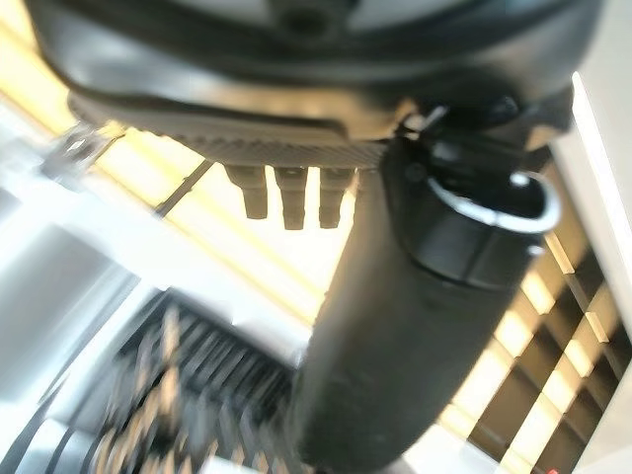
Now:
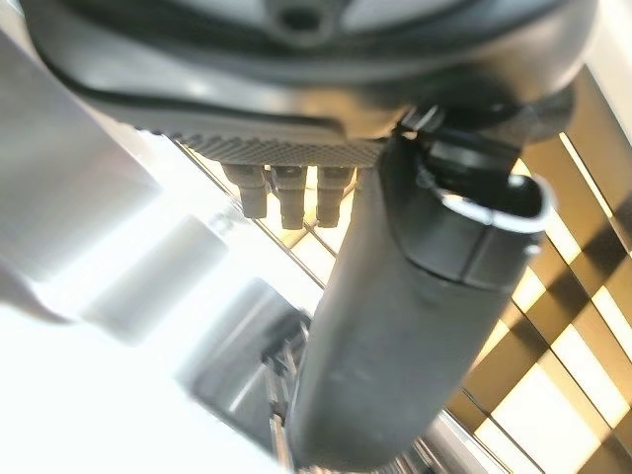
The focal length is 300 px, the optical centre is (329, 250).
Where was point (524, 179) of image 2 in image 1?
on the gripper
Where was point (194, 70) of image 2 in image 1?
on the gripper
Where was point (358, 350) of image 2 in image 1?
moved
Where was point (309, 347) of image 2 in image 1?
on the gripper
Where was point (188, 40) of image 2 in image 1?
on the gripper
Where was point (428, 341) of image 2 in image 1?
on the gripper
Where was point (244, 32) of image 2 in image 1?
on the gripper
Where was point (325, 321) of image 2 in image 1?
on the gripper
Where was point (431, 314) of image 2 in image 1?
on the gripper
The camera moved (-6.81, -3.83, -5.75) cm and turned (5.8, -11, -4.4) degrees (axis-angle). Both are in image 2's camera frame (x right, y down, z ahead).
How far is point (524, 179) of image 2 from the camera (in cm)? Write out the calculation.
Match in image 1: it moves with the camera, so can't triangulate
Estimated depth ≈ 5.0 cm
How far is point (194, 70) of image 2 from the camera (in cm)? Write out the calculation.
Match in image 1: it moves with the camera, so can't triangulate
Estimated depth ≈ 4.4 cm
